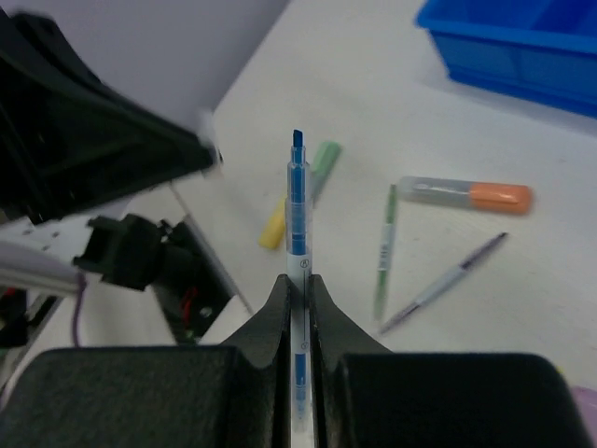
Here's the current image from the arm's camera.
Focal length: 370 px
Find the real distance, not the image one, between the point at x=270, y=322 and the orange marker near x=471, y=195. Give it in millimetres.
273 mm
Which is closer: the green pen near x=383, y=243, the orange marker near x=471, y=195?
The orange marker
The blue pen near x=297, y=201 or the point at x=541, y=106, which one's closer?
The blue pen near x=297, y=201
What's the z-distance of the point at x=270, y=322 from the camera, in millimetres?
92 mm
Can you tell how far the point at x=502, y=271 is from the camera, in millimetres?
293 mm
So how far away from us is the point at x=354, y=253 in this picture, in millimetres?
384 mm
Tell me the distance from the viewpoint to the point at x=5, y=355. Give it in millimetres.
2291 mm
